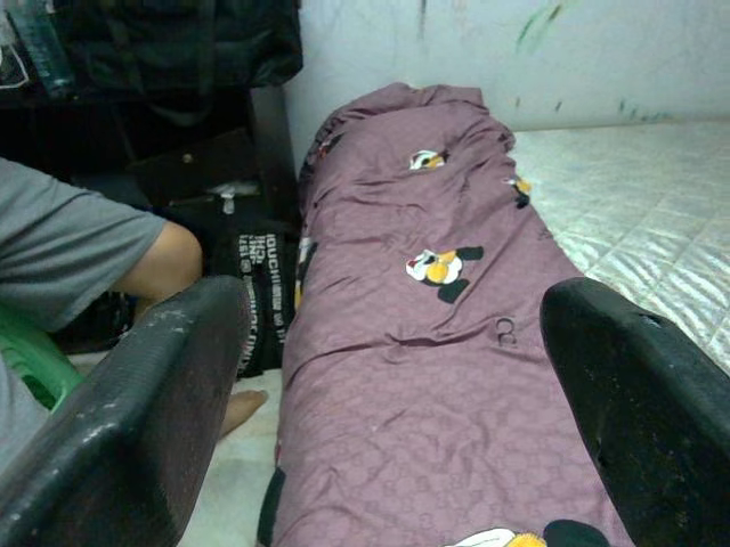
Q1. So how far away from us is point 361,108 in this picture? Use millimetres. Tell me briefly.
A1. Estimated at 1246mm.

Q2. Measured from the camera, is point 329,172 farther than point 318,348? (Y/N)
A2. Y

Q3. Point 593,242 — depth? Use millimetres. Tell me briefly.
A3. Around 824mm.

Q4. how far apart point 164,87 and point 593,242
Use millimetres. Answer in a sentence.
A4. I get 858mm.

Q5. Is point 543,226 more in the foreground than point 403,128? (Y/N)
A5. Y

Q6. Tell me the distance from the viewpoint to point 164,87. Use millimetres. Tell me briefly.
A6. Roughly 898mm.

